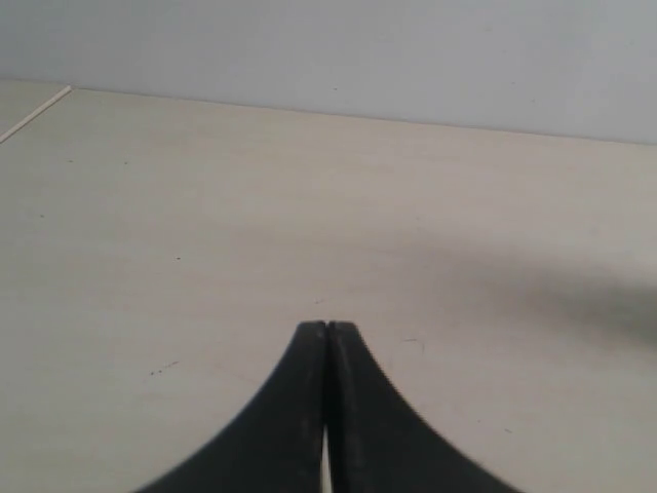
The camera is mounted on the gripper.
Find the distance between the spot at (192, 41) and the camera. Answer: Depth: 647mm.
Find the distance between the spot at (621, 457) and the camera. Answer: Depth: 299mm.
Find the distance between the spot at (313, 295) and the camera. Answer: Depth: 394mm.
